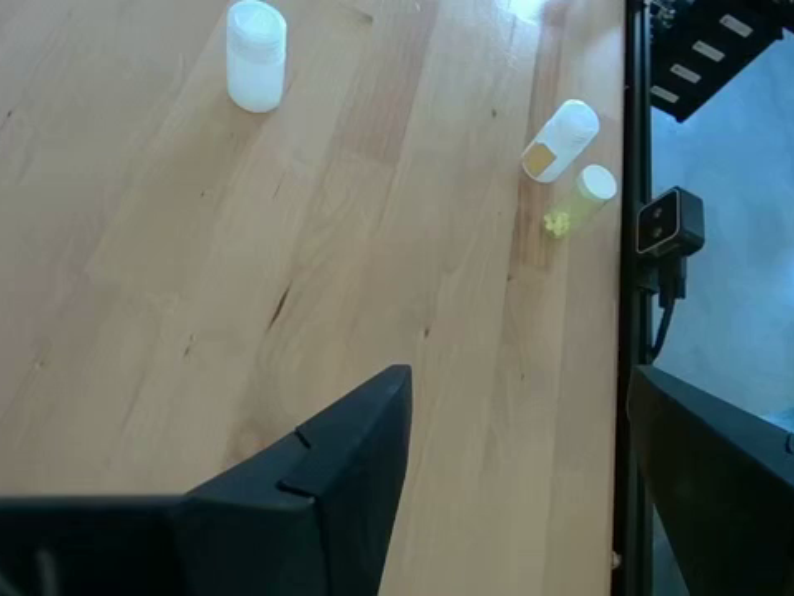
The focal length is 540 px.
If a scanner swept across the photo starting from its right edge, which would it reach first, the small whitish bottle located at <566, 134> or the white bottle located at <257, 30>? the small whitish bottle
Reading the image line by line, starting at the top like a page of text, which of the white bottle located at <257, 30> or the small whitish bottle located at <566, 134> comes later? the small whitish bottle
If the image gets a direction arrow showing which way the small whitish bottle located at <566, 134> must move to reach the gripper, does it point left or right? left
